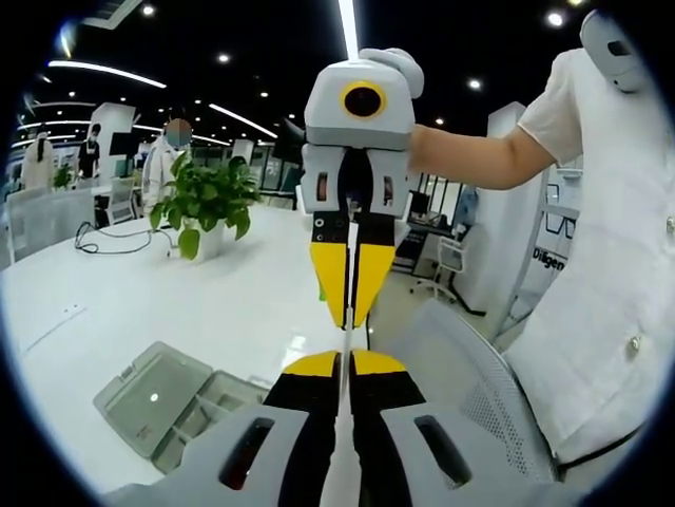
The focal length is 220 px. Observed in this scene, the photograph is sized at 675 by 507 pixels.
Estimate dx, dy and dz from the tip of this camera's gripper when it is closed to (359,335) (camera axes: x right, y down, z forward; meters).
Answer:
(0.029, 0.108, 0.308)

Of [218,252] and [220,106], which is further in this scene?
[220,106]

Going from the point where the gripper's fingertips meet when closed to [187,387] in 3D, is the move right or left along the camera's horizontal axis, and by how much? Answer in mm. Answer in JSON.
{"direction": "left", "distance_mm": 193}

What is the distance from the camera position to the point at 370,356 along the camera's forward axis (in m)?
0.097

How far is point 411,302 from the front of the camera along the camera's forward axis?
2220 mm

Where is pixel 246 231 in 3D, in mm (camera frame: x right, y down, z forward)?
(-287, -61, 617)

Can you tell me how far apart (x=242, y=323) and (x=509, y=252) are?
90.90 inches

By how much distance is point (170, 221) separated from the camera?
0.479m

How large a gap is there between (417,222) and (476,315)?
1.509 m

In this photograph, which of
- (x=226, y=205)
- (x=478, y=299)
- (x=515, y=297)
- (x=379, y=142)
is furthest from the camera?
(x=478, y=299)

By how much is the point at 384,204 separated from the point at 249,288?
1.501 feet

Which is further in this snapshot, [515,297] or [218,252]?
[515,297]

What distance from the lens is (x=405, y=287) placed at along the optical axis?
2.572 meters

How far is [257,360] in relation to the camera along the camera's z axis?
300 mm

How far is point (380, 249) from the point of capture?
0.124 metres

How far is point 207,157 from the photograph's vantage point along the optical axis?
468.9 cm

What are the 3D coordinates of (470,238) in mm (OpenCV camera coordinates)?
(1621, -180, 2483)

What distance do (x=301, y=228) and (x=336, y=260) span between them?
114.0 cm

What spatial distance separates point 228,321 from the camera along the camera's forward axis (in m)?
0.368

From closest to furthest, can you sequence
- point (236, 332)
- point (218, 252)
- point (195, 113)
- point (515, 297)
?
point (236, 332), point (218, 252), point (515, 297), point (195, 113)

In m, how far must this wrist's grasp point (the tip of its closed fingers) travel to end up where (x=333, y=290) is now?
0.039

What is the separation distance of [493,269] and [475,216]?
810 millimetres

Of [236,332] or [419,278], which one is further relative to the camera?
[419,278]

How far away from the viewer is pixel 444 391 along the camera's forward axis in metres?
0.201

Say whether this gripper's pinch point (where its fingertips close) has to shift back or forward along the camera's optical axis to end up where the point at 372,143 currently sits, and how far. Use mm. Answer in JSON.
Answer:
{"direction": "forward", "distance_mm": 30}

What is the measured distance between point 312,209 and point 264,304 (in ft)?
1.255

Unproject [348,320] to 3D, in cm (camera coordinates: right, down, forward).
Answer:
(0.3, 3.5, 11.1)
